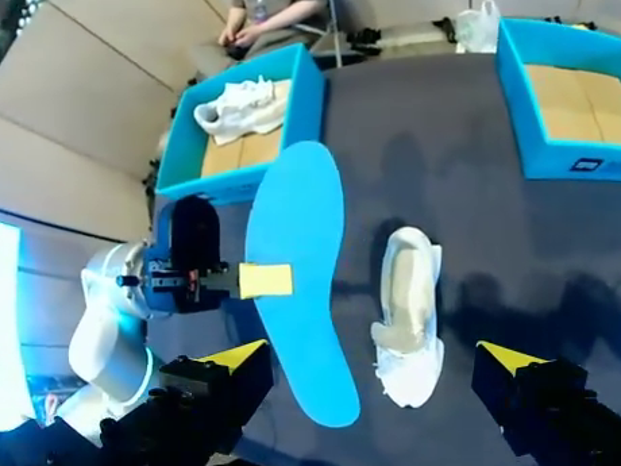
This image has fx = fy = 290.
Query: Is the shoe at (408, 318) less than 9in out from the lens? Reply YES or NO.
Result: NO
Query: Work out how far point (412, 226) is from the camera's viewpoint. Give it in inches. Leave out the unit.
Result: 18.8
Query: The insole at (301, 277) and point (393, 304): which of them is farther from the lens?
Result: point (393, 304)
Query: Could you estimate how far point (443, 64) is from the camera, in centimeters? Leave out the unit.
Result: 51.1
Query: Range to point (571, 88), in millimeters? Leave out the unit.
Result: 360
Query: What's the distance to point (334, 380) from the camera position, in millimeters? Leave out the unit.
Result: 211
